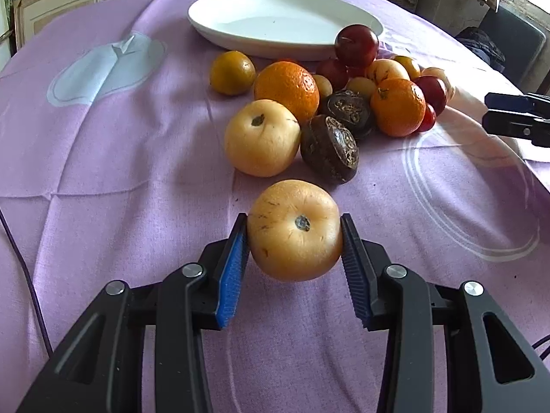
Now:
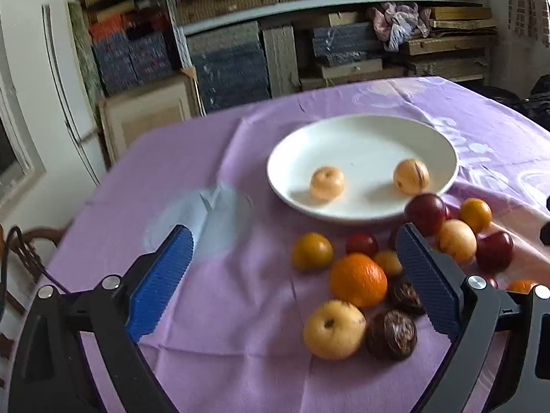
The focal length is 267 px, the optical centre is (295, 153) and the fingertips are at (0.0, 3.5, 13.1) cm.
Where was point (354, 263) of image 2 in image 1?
[285, 64]
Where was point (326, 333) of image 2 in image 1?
[254, 130]
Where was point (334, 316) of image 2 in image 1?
[264, 111]
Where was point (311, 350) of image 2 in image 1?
[233, 163]
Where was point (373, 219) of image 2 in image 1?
[301, 47]
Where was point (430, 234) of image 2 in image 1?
[362, 66]
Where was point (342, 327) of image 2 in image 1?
[274, 123]
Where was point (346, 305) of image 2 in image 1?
[277, 104]
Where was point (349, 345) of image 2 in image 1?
[283, 147]
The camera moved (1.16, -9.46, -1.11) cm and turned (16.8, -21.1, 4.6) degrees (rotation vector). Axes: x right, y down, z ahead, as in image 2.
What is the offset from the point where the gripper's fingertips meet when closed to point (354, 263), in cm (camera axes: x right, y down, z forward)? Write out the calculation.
Same point in image 1: (285, 64)
Lens distortion: too large to triangulate
Depth by eye ≈ 19.0 cm
Right of the camera ≈ 4.5 cm
Down from the camera ≈ 8.5 cm
From the fingertips = (right, down, depth) − fingertips = (4.5, 8.5, 19.0) − (0.0, 3.5, 13.1) = (4.5, 5.0, 5.9) cm
If I closed now, would that point be between the fingertips? no
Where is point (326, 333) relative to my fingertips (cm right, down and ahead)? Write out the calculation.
Same point in image 1: (254, 130)
Lens distortion: too large to triangulate
Depth by eye ≈ 15.3 cm
Right of the camera ≈ 2.1 cm
Down from the camera ≈ 12.4 cm
From the fingertips = (right, down, depth) − fingertips = (2.1, 12.4, 15.3) − (0.0, 3.5, 13.1) = (2.1, 8.9, 2.2) cm
If I closed now, would that point be between the fingertips? no
